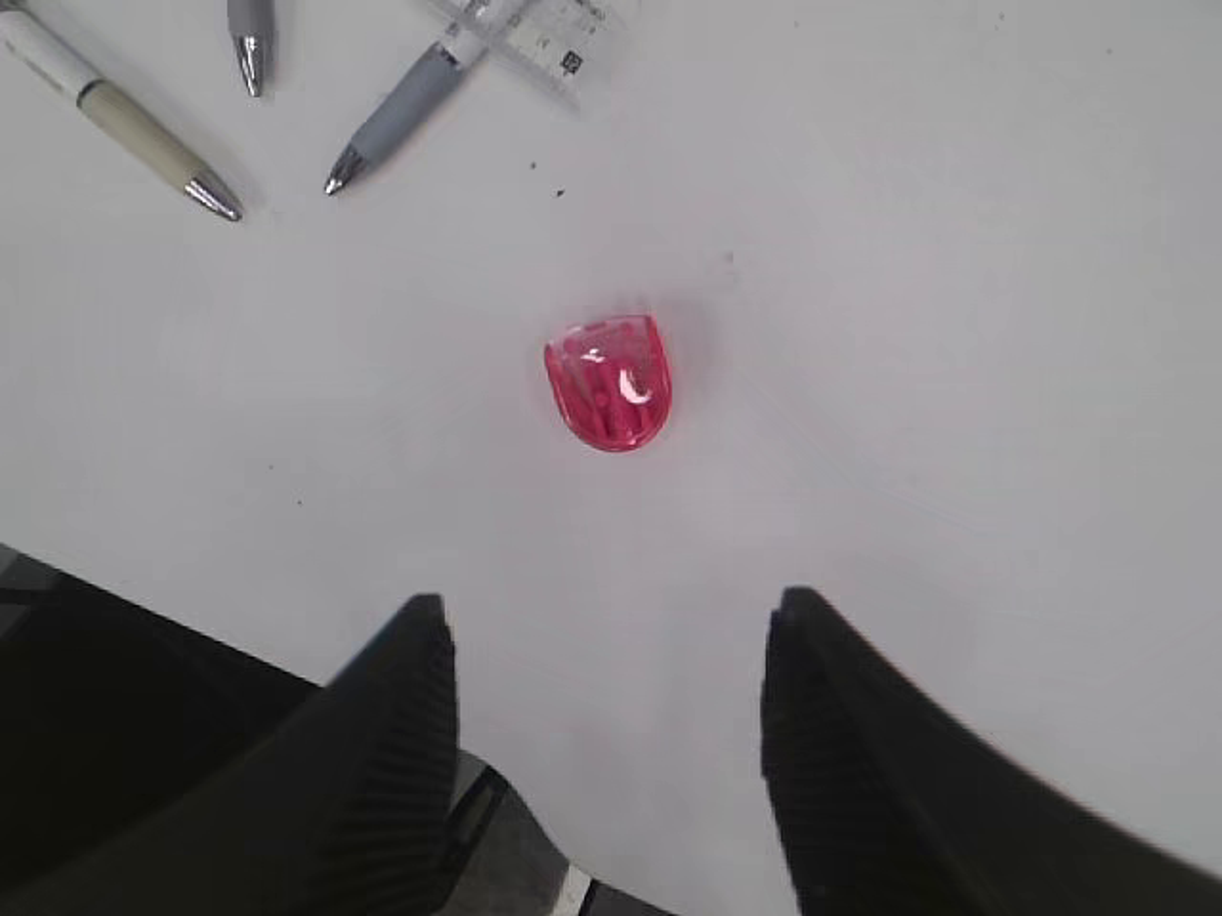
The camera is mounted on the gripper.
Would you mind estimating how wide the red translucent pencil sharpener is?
1.4 inches
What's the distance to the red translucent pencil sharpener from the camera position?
11.2 inches
